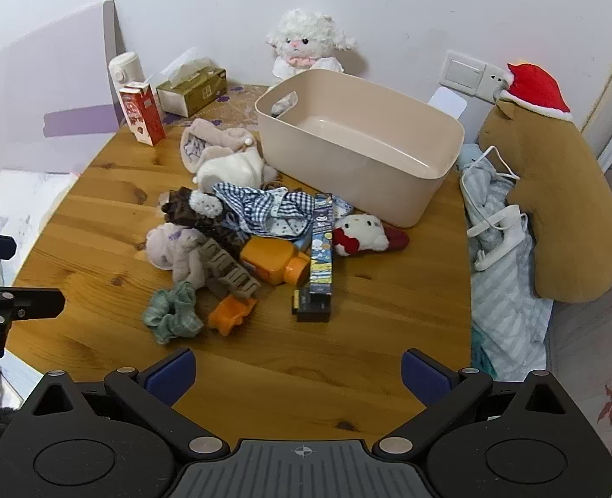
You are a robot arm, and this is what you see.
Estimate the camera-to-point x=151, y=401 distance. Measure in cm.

That's 6.7 centimetres.

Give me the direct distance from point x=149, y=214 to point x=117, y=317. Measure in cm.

It's about 17.8 centimetres.

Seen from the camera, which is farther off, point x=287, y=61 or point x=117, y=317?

Point x=287, y=61 is further.

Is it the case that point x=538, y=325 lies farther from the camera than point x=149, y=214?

yes

